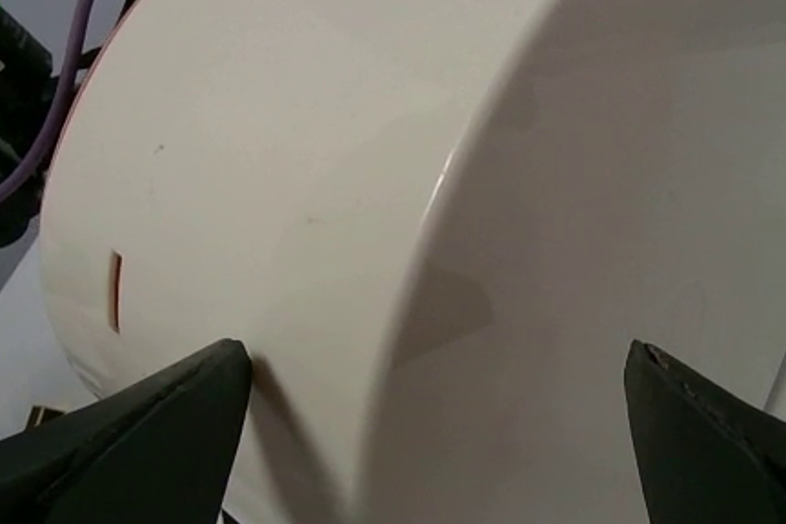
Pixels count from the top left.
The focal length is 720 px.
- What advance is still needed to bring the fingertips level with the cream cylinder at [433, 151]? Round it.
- 2 centimetres.
